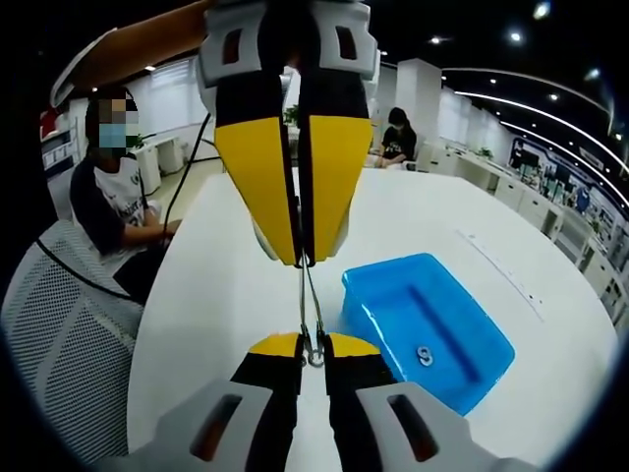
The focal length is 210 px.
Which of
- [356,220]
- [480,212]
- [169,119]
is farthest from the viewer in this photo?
[169,119]

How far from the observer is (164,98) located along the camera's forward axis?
8.771ft

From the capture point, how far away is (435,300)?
0.210 metres

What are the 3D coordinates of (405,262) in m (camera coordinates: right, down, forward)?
(0.099, 0.024, 0.215)

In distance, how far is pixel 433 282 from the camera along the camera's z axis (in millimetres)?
214

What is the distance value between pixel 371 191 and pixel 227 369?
0.511 m

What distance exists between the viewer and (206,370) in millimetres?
145

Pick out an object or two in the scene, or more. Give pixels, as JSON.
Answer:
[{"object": "tweezers", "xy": [307, 306]}]

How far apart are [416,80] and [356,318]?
14.908 feet

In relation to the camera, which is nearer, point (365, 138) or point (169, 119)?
point (365, 138)

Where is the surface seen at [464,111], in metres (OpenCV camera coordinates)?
(3.909, -3.410, 3.648)

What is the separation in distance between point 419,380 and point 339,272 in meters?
0.167

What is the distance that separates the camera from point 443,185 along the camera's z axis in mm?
693

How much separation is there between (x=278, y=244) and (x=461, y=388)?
0.220 metres

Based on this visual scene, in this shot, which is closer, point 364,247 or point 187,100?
point 364,247

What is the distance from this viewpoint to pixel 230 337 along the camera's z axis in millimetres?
178

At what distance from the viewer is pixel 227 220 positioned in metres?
0.364

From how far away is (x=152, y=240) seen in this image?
57.6cm
